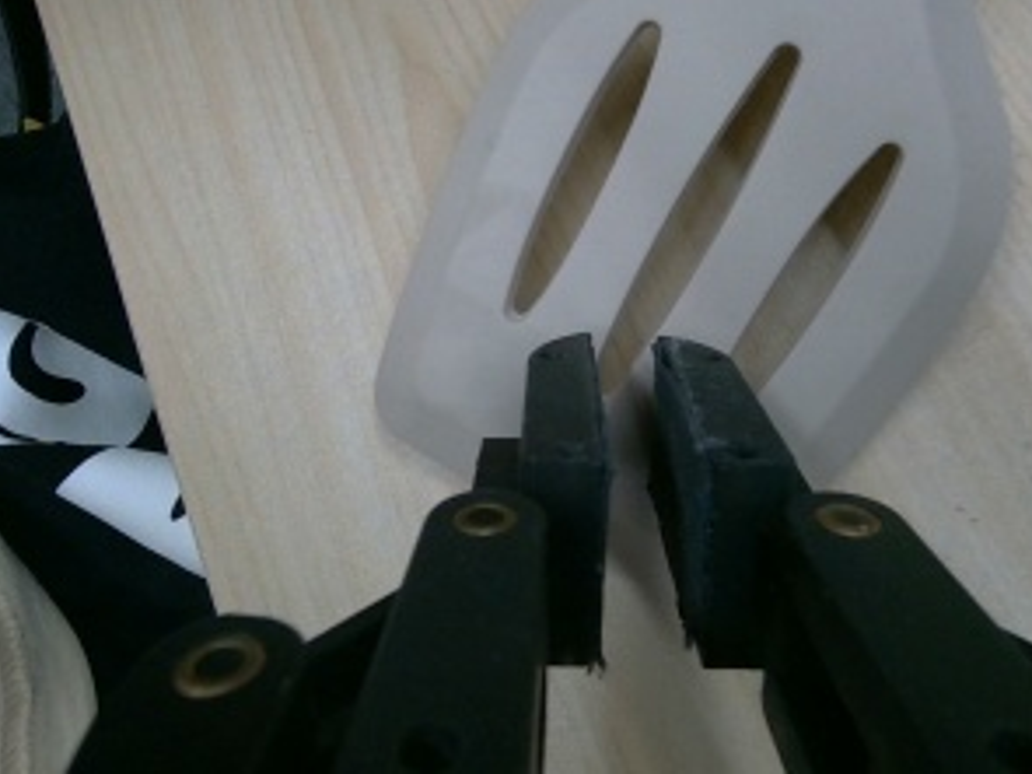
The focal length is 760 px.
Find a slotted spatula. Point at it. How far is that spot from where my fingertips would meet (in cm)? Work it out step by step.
Where the fingertips would meet: at (618, 397), depth ≈ 11.2 cm
Slotted spatula: at (725, 173), depth ≈ 12.5 cm
Ahead = object depth - fingertip depth = 12.5 - 11.2 = 1.3 cm
Right of the fingertips ≈ 1.9 cm
Down from the fingertips ≈ -3.6 cm
Distance = sqrt(ahead^2 + right^2 + down^2) = sqrt(1.3^2 + 1.9^2 + (-3.6)^2) = 4.3 cm
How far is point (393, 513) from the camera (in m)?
0.122
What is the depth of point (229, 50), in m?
0.147
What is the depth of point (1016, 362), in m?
0.112
